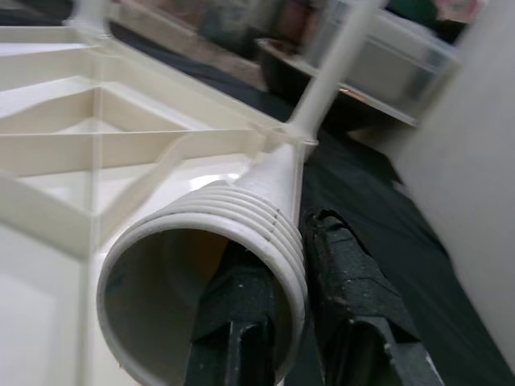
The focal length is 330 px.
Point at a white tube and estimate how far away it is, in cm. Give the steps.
Location: (317, 98)
Endpoints: (322, 59), (347, 72)
Span in the image = sqrt((347 - 322)**2 + (72 - 59)**2) = 28 px
Physical span ~ 3.6 cm
Distance = focal length * physical span / span in the image = 330 * 3.6 / 28 = 42.4 cm
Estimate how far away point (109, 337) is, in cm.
7.1
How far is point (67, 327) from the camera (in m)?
0.16
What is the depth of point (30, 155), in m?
0.22
